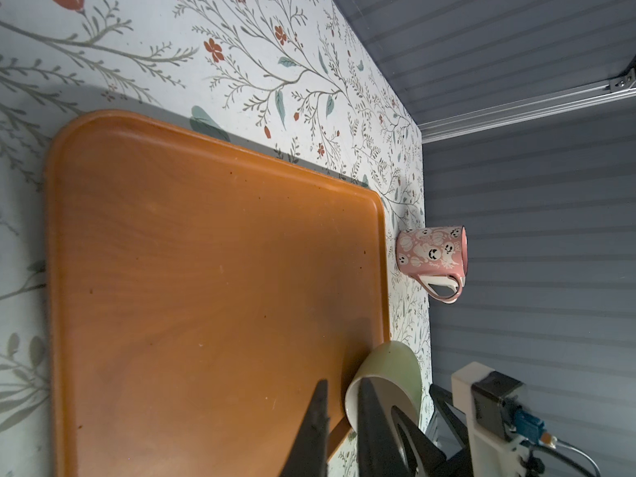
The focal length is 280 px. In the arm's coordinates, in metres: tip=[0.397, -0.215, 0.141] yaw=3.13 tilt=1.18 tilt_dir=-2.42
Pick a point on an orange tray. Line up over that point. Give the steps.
Orange tray: pixel (219, 256)
Going straight down, the gripper lands at: (157, 358)
Offset right in the picture ≈ 0.031 m
Offset up in the picture ≈ 0.056 m
Picture right, in the arm's axes = (cos(yaw), sin(yaw)) = (cos(3.13), sin(3.13)) = (-1.000, 0.012)
Picture up, in the arm's axes = (-sin(yaw), cos(yaw)) = (-0.012, -1.000)
Move = offset right × picture right + offset up × picture up = 0.031 × (-1.000, 0.012) + 0.056 × (-0.012, -1.000) = (-0.032, -0.056) m
Goal = tip + move = (0.397, -0.215) + (-0.032, -0.056) = (0.365, -0.271) m
Length of the move = √((-0.032)² + (-0.056)²) = 0.064 m
Lined up to begin with (within 0.02 m)? 0.064 ≥ 0.02, so no
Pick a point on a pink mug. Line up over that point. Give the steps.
Pink mug: pixel (431, 256)
Going straight down, the gripper lands at: (157, 358)
Offset right in the picture ≈ 0.407 m
Offset up in the picture ≈ 0.095 m
Picture right, in the arm's axes = (cos(yaw), sin(yaw)) = (cos(3.13), sin(3.13)) = (-1.000, 0.012)
Picture up, in the arm's axes = (-sin(yaw), cos(yaw)) = (-0.012, -1.000)
Move = offset right × picture right + offset up × picture up = 0.407 × (-1.000, 0.012) + 0.095 × (-0.012, -1.000) = (-0.408, -0.090) m
Goal = tip + move = (0.397, -0.215) + (-0.408, -0.090) = (-0.011, -0.305) m
Length of the move = √((-0.408)² + (-0.090)²) = 0.418 m
Lined up to begin with (within 0.02 m)? 0.418 ≥ 0.02, so no
